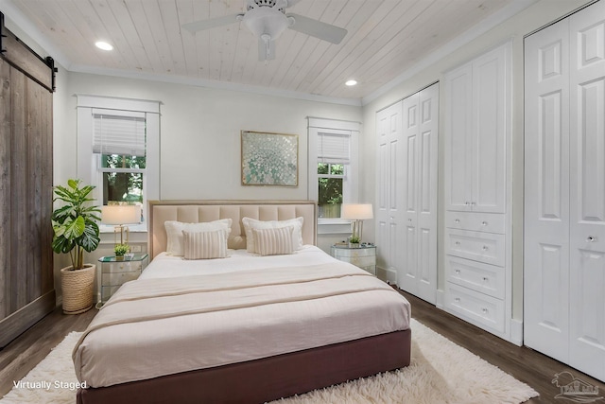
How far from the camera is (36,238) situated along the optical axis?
9.46 ft

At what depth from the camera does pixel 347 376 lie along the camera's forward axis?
1914 millimetres

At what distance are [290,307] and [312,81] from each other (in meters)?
3.08

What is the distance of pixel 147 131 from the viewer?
12.1ft

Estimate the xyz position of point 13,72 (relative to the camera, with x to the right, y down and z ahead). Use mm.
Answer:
(-2469, -1107, 2520)

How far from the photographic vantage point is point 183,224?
3.38 meters

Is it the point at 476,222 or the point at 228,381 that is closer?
the point at 228,381

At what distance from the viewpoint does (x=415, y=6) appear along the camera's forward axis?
2.37 m

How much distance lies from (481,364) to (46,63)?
4.74m

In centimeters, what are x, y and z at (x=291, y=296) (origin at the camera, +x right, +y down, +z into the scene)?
(-7, 63, 196)

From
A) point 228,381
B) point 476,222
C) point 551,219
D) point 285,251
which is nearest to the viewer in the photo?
point 228,381

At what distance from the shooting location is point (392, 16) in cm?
251

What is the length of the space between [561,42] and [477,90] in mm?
677

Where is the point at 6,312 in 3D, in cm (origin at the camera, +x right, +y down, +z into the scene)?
(-247, 92, 246)

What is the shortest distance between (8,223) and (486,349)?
409 cm

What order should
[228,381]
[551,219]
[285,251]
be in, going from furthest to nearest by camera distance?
[285,251] → [551,219] → [228,381]

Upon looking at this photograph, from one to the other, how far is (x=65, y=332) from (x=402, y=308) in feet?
9.69

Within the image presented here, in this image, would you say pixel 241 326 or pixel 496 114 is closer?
pixel 241 326

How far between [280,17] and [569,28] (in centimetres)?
204

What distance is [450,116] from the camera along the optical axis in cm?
307

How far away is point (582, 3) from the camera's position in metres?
2.00

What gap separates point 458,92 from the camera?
2969mm

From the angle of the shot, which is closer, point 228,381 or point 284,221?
point 228,381
